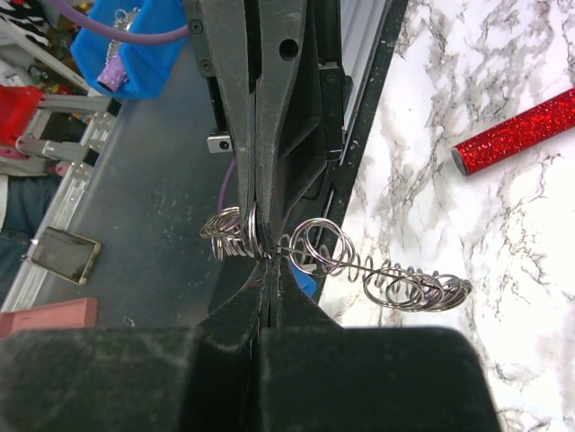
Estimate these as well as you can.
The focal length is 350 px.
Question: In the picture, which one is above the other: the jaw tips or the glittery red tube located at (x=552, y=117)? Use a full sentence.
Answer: The glittery red tube located at (x=552, y=117) appears above the jaw tips in the picture.

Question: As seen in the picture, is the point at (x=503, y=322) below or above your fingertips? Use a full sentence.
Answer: In the picture, the point at (x=503, y=322) is below the fingertips.

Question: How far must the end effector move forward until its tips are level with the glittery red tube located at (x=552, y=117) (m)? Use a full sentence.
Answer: The gripper's remaining advance to be level with the glittery red tube located at (x=552, y=117) is 0.239 m.

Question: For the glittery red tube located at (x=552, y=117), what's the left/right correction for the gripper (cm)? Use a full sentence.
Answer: The side-to-side move that centers the gripper on the glittery red tube located at (x=552, y=117) is 28.8 cm to the right.

